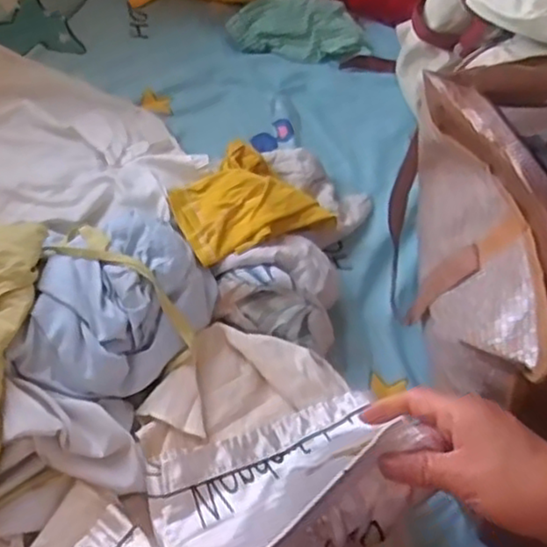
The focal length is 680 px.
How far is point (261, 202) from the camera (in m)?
0.88
